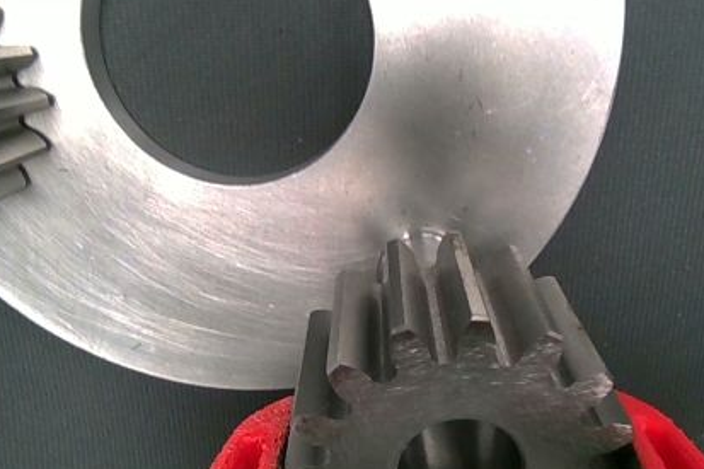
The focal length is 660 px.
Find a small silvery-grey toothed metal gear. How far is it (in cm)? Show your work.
Position in the image: (457, 415)
Edges: (297, 386), (617, 447)
Span in pixels = sqrt((617 - 297)^2 + (447 - 386)^2) = 326 px
Real span: about 3.9 cm
Distance = focal length * real span / span in pixels = 660 * 3.9 / 326 = 7.9 cm
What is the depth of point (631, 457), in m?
0.08
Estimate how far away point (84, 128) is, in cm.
11.5
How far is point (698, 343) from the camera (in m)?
0.14
